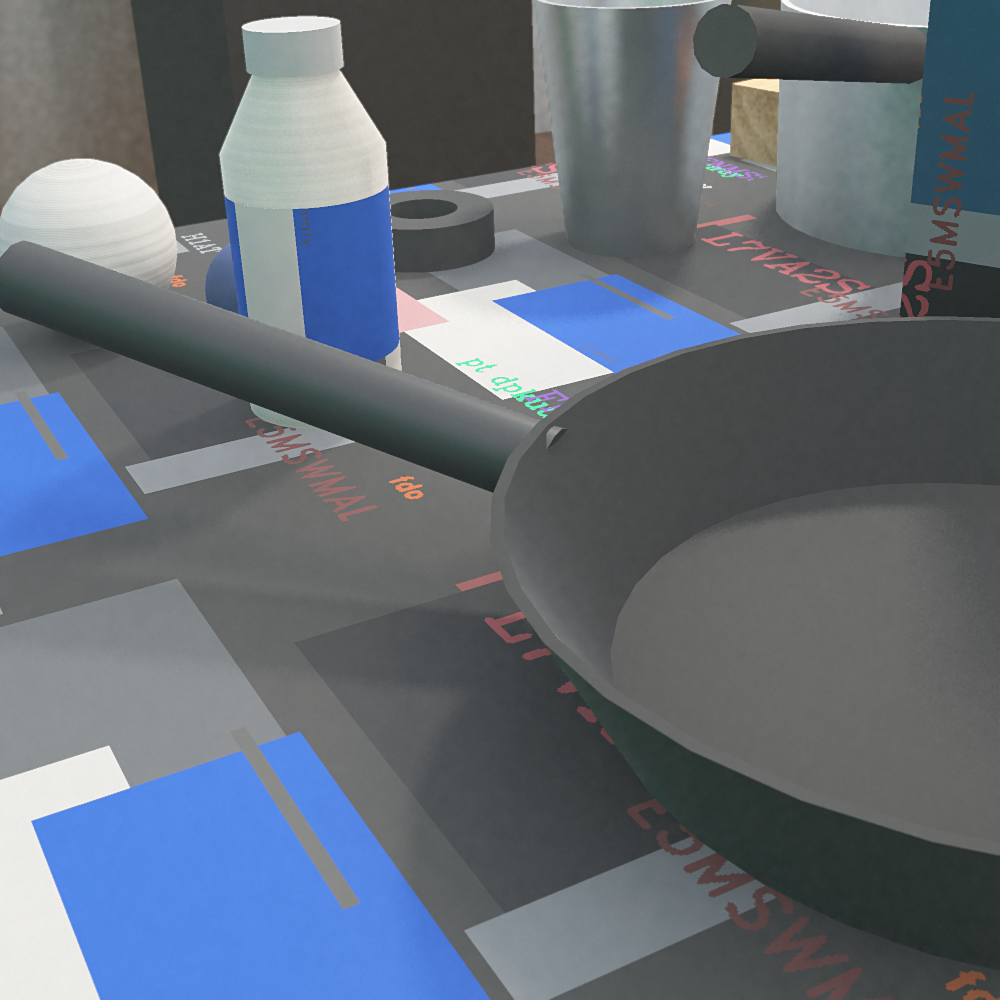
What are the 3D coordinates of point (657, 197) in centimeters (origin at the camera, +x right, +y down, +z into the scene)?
(6.7, -12.9, 61.1)

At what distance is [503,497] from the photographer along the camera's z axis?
325 mm

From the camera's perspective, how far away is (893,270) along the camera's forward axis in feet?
1.960

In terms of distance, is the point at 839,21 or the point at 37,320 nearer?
the point at 37,320

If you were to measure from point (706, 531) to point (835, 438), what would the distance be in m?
0.052

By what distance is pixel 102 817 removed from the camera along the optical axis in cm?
29.9

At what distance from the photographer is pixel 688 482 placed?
1.291 feet

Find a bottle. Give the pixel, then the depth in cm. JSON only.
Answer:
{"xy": [309, 198], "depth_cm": 43.8}

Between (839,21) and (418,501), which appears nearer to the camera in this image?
(418,501)

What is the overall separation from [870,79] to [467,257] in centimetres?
18.2

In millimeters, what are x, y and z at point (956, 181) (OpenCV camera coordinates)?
(148, -103, 463)

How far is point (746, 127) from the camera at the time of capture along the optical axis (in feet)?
2.506

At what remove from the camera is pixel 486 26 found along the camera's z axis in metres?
2.059

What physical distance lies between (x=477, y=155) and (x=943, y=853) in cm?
199.7

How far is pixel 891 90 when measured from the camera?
58.5cm

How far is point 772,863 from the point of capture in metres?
0.261

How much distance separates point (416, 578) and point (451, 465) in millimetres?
36

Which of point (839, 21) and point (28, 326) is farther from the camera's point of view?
point (28, 326)
